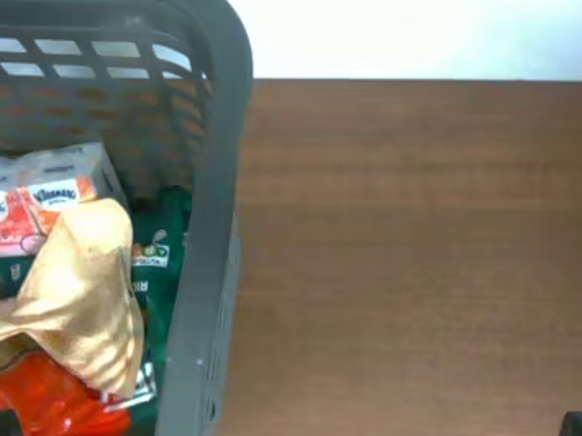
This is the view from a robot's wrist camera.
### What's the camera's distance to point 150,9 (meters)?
Approx. 0.287 meters.

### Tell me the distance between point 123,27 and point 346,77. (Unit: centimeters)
Approx. 32.9 centimeters.

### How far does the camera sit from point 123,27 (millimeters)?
Approx. 304 millimeters.

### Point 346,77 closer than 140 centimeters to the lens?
Yes.

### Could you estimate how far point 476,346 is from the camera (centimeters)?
Approx. 47.6 centimeters.

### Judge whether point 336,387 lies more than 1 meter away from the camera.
No.

